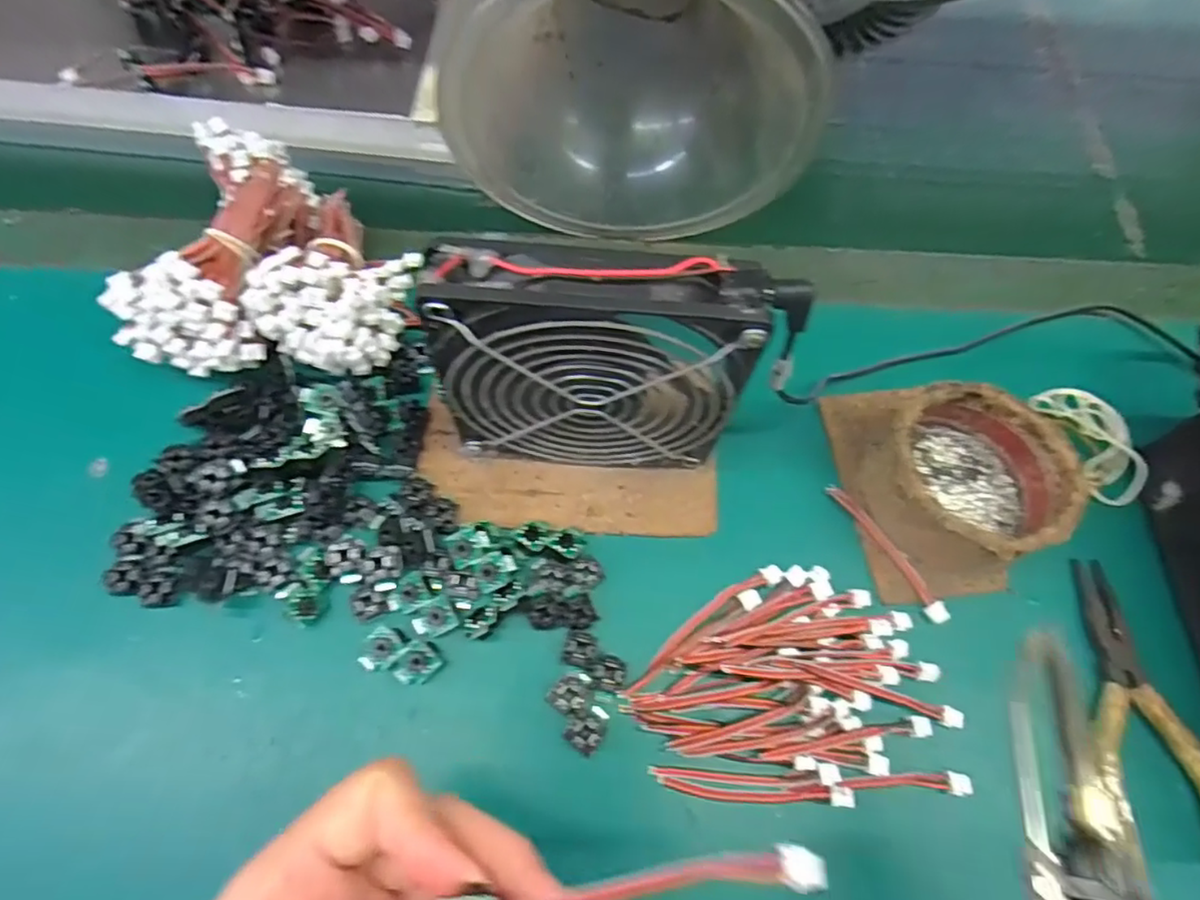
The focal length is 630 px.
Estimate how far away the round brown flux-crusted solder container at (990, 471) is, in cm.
29.7
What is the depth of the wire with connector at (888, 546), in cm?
29.7
